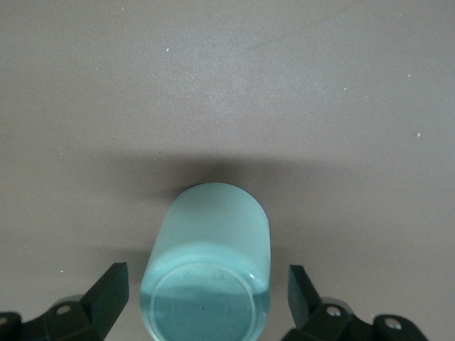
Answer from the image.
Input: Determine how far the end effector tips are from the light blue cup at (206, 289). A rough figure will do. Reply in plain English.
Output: 5 cm.
